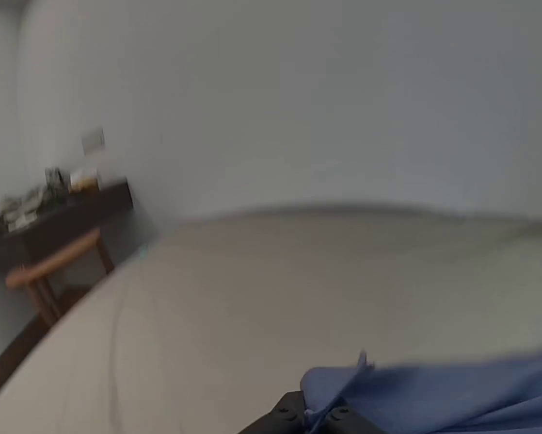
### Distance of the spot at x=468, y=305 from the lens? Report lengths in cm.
44.3

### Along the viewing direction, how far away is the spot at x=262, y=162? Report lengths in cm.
107.0

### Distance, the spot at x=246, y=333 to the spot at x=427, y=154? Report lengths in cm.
86.8

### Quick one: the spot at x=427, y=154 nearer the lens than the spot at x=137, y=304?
No.

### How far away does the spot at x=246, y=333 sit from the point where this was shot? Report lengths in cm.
47.1

